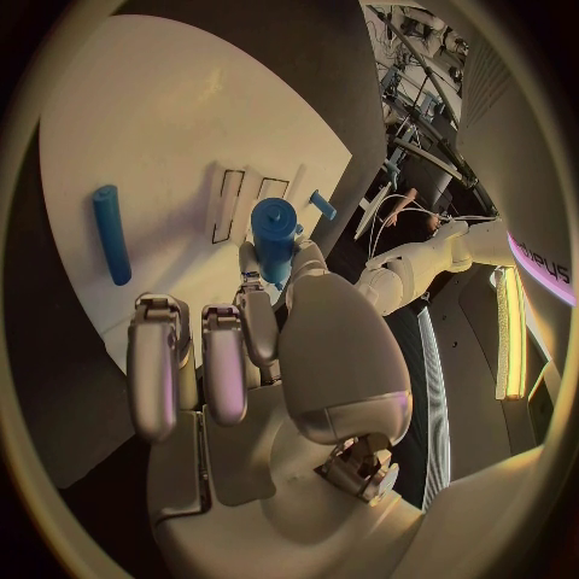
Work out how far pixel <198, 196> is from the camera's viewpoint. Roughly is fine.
I'd estimate 103 millimetres.
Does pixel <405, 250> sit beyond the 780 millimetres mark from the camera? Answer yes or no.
No
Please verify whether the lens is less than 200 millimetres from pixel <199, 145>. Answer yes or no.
Yes
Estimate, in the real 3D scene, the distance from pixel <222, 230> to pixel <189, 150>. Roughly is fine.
They're about 63 millimetres apart.
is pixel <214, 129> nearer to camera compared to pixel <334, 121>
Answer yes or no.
Yes
